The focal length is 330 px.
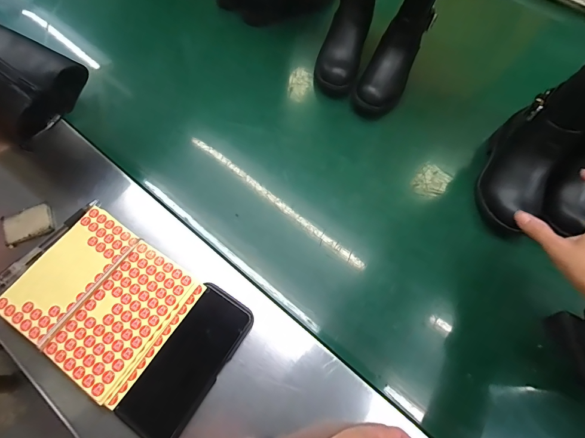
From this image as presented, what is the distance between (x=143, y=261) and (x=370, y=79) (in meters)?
0.463

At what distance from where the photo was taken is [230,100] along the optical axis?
2.416ft

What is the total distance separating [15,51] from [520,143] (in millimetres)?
681

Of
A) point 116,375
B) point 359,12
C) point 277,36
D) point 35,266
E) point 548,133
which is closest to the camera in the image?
point 116,375

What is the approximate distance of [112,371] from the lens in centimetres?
33.6

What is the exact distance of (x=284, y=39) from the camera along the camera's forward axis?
69.2cm

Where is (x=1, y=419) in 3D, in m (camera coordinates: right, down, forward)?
(-0.854, 0.590, 0.887)

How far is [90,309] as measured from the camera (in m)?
0.357

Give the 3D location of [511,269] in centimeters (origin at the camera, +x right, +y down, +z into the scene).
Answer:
(29.7, 7.0, 49.3)

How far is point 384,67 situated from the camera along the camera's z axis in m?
0.568

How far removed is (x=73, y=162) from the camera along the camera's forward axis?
1.974 ft

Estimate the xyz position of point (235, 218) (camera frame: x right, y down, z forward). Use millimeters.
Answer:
(-87, -1, 487)

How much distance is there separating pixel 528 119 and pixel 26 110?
648 millimetres

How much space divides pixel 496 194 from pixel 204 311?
437 millimetres

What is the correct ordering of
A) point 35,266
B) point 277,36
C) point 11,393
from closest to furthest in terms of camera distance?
1. point 35,266
2. point 277,36
3. point 11,393

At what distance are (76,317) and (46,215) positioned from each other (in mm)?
155

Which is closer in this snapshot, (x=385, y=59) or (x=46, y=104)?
(x=46, y=104)

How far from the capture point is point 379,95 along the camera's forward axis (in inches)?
22.13

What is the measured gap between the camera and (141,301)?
0.369 m

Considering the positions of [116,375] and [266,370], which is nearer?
[116,375]

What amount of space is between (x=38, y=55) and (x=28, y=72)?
3.5 centimetres

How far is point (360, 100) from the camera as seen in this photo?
0.564 meters
